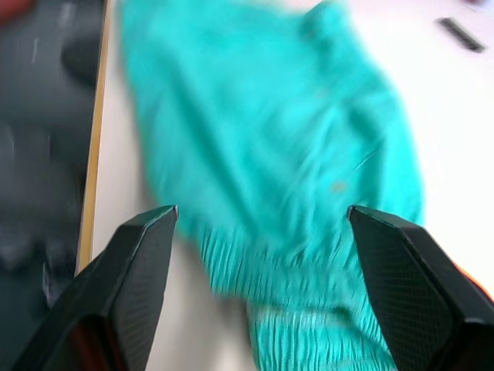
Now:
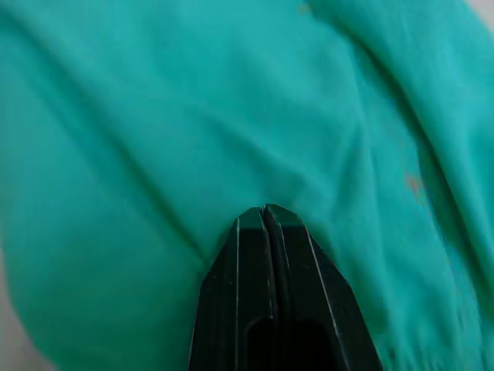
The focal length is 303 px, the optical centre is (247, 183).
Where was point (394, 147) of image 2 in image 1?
[349, 175]
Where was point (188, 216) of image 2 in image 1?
[241, 181]
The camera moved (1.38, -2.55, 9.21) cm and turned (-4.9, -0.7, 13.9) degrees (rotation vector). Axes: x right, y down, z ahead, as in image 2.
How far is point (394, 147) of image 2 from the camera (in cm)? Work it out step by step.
In image 1: (349, 175)
Lens distortion: small
Corrected for the turn = (349, 175) rotated by (4.9, 0.7, -13.9) degrees = (346, 124)
Parallax in x = 346 - 394 = -48 px
Pixels from centre = 346 - 247 = 99 px
Depth = (focal length * move right - pixels from centre * move ahead) / parallax = (303 * 1.38 - 99 * 9.21) / (-48) = (418.14 - 911.79) / (-48) = -493.65 / (-48) = 10.3 cm
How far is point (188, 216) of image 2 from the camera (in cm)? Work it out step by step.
In image 1: (241, 181)
Lens distortion: small
Corrected for the turn = (241, 181) rotated by (4.9, 0.7, -13.9) degrees = (241, 156)
Parallax in y = 156 - 216 = -60 px
Pixels from centre = 156 - 183 = -27 px
Depth = (focal length * move down - pixels from centre * move ahead) / parallax = (303 * (-2.55) - (-27) * 9.21) / (-60) = (-772.65 - (-248.67)) / (-60) = -523.98 / (-60) = 8.7 cm
